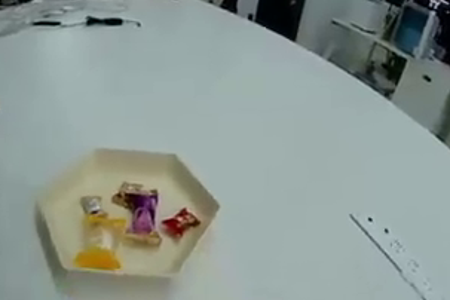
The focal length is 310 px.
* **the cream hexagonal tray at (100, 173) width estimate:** 21 cm.
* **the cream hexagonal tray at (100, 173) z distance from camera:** 43 cm.
